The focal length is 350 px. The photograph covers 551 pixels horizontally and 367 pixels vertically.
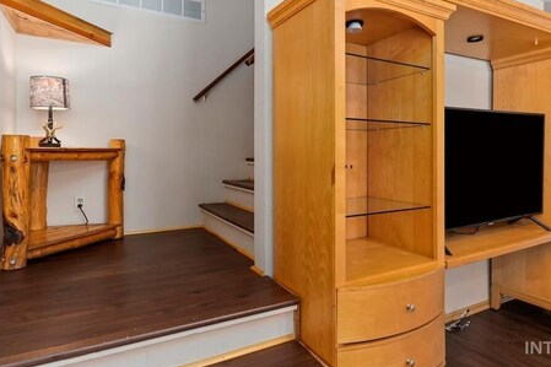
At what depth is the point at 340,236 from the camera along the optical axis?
1.51 m

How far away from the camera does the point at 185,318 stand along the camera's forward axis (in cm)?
159

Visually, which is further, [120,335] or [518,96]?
[518,96]

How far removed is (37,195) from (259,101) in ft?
6.43

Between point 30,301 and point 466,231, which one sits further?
point 466,231

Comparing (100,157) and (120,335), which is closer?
(120,335)

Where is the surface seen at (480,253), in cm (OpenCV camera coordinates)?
(119, 40, 202)

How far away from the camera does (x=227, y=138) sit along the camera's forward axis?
3.58 m

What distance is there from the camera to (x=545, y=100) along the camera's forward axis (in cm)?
255

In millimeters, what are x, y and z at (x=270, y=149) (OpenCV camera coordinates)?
(-26, -203, 1981)

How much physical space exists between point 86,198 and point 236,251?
1441 mm

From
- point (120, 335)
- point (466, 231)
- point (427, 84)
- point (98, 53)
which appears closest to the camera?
point (120, 335)

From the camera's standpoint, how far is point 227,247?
2.70 m

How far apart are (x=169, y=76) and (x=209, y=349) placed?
2506 mm

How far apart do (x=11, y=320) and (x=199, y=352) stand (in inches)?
32.5

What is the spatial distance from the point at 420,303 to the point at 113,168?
8.09 ft

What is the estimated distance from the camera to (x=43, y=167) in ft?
8.88

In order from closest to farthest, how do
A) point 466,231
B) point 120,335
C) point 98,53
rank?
point 120,335
point 466,231
point 98,53

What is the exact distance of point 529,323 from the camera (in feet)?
8.90

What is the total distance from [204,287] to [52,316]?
2.25 ft

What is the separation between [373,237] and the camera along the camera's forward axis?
2.18m

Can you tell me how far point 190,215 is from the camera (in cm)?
344

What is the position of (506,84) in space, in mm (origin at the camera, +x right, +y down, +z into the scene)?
(1924, -833, 2785)
